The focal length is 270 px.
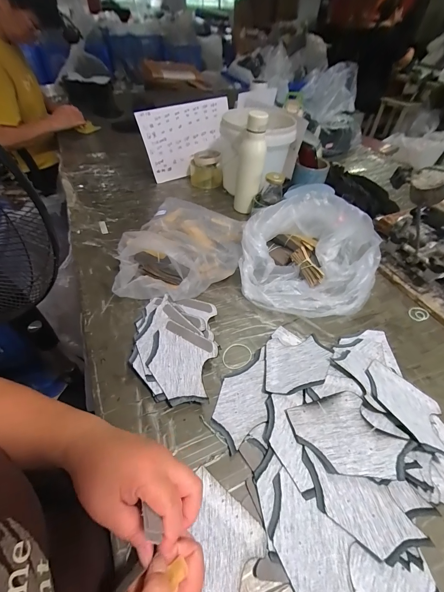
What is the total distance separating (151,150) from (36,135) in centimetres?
52.3

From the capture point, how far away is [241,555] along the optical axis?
0.287 m

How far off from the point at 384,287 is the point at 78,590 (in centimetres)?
68.0

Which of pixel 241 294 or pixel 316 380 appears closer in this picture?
pixel 316 380

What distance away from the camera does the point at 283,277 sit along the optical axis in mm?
565

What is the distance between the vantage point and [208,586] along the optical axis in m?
0.269

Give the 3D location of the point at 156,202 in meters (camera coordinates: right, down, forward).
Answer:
(-0.193, -0.274, 0.788)

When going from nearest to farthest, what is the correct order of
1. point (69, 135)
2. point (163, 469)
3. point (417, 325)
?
point (163, 469), point (417, 325), point (69, 135)

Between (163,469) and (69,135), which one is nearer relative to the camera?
(163,469)

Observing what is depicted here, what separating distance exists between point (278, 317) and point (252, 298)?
0.063 m

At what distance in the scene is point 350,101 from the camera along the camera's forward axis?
3.284 ft

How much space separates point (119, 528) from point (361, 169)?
123.5cm

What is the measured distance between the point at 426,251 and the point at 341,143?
27.25 inches

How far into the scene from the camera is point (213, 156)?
872 millimetres

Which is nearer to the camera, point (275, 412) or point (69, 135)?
point (275, 412)

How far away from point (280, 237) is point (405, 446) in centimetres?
45.0

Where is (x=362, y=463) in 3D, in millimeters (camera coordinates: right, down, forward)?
(172, 204, 330)

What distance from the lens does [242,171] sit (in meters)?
0.731

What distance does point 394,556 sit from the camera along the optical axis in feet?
0.923

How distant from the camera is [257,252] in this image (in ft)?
1.811

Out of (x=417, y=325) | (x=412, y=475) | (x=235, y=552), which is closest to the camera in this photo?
(x=235, y=552)

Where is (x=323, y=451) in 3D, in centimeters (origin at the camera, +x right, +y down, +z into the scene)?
(13.0, 19.8, 34.4)

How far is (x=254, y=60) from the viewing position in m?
1.708
